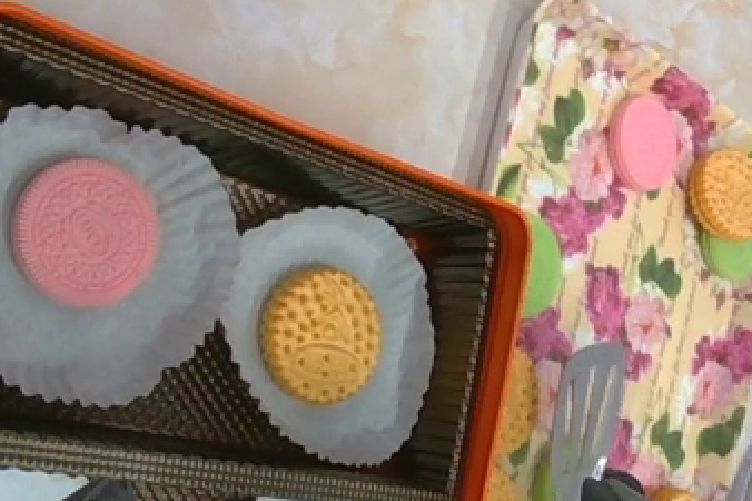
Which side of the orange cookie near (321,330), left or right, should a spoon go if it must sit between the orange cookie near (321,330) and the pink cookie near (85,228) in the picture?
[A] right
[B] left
B
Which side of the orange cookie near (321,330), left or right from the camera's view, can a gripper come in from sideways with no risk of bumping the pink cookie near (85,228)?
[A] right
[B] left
A
